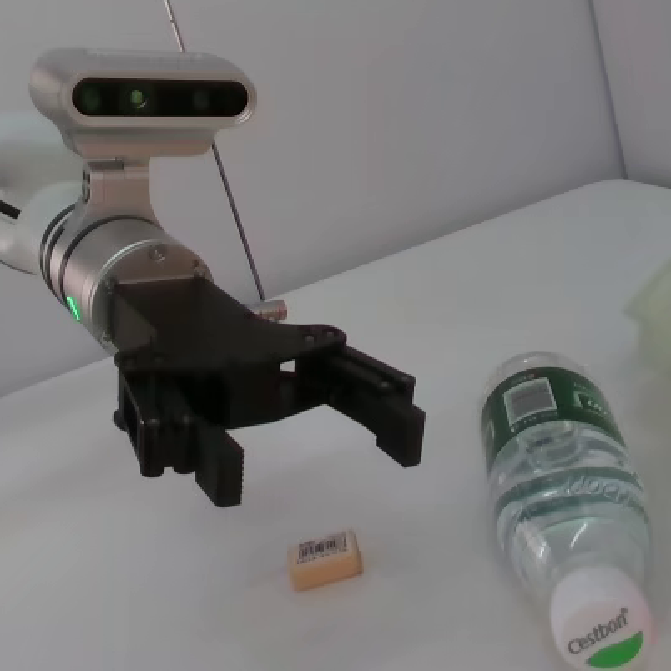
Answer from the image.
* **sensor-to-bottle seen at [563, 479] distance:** 38.3cm.
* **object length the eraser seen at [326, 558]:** 3.3cm.
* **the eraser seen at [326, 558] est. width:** 2.1cm.
